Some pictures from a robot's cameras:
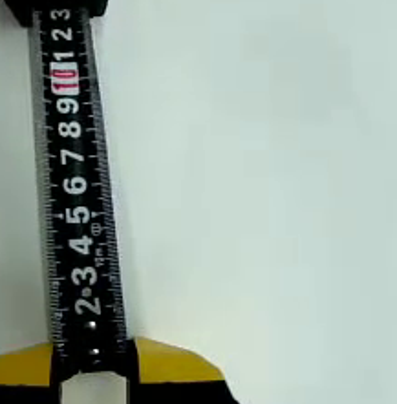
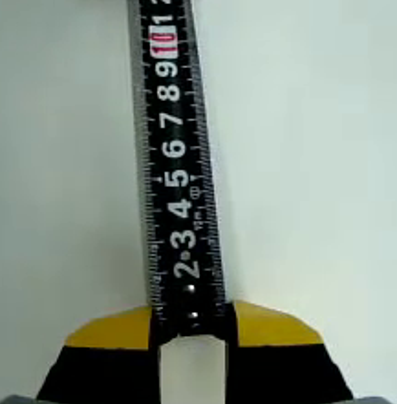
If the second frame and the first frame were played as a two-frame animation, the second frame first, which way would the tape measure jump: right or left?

left

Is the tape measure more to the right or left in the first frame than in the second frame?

left

